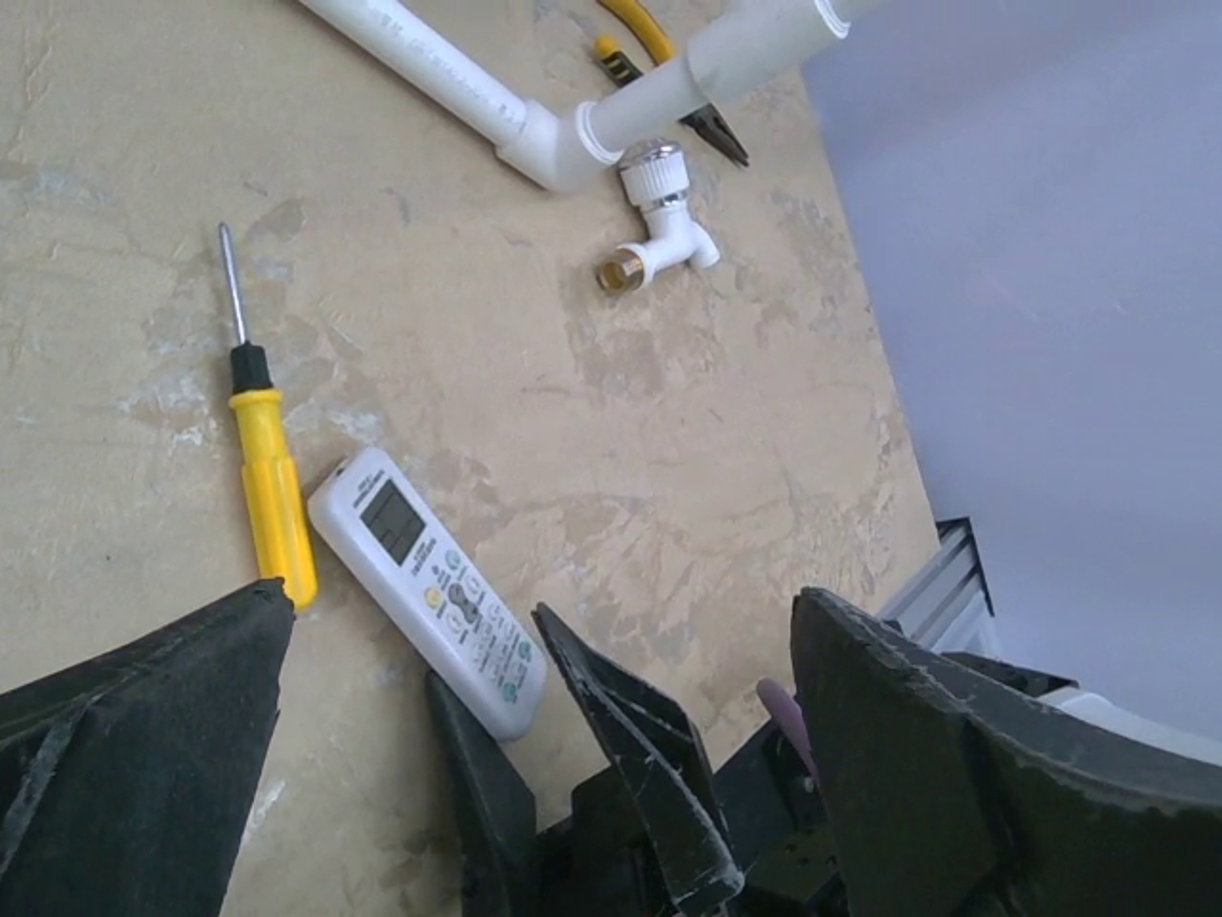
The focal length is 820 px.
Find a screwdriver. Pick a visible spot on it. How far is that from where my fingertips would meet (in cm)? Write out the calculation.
Where the fingertips would meet: pixel (541, 600), depth: about 14.8 cm
Screwdriver: pixel (272, 488), depth: about 29.5 cm
Ahead = object depth - fingertip depth = 29.5 - 14.8 = 14.7 cm
Right of the fingertips: about -10.5 cm
Down from the fingertips: about -1.6 cm
Distance = sqrt(ahead^2 + right^2 + down^2) = sqrt(14.7^2 + (-10.5)^2 + (-1.6)^2) = 18.1 cm
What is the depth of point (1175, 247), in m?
0.619
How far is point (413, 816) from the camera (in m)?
0.328
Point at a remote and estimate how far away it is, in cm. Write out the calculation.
Pixel: (379, 526)
Edges: (334, 472), (535, 710)
Apparent size = sqrt((535 - 334)^2 + (710 - 472)^2) = 312 px
Real size: about 13.2 cm
Distance from the camera = focal length * real size / apparent size = 820 * 13.2 / 312 = 34.7 cm
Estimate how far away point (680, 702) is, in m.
0.455
